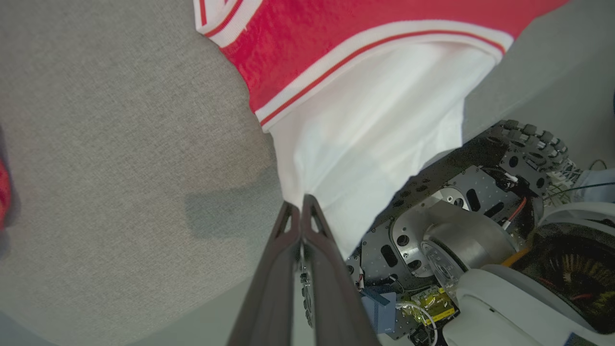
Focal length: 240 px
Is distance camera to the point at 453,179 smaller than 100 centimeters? Yep
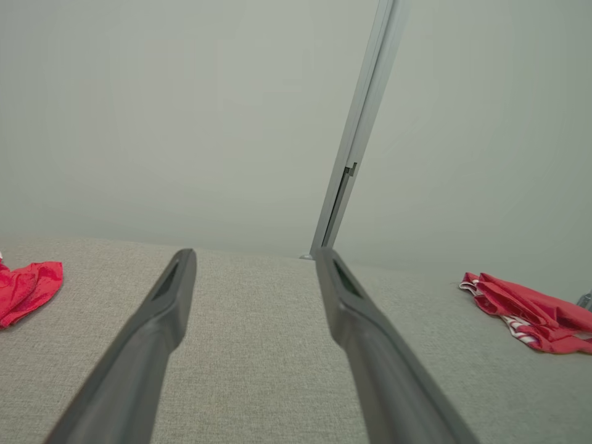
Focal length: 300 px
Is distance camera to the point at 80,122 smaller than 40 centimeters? Nope
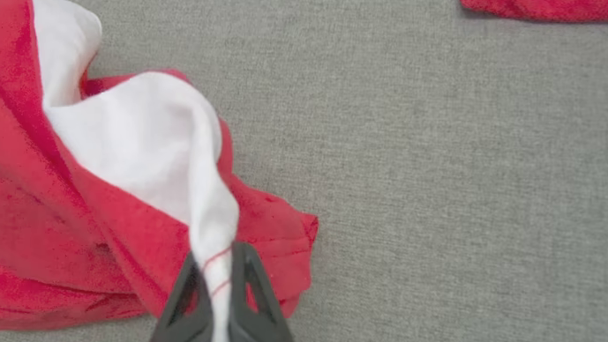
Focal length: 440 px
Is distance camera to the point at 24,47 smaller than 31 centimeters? Yep
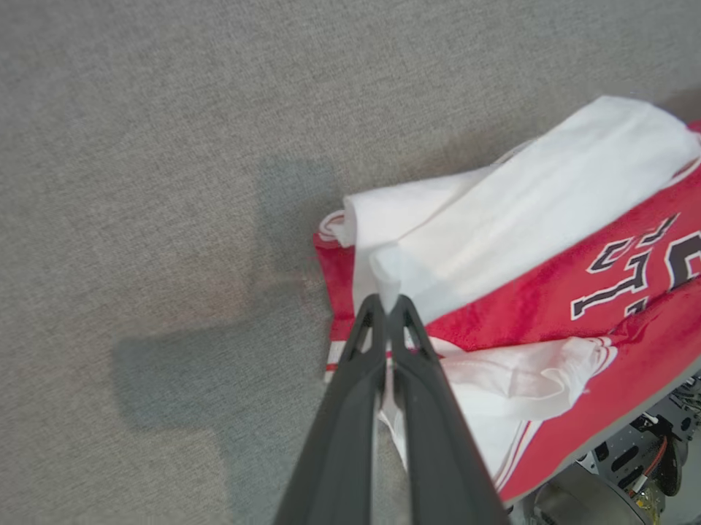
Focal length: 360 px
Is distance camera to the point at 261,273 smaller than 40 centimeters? Yep
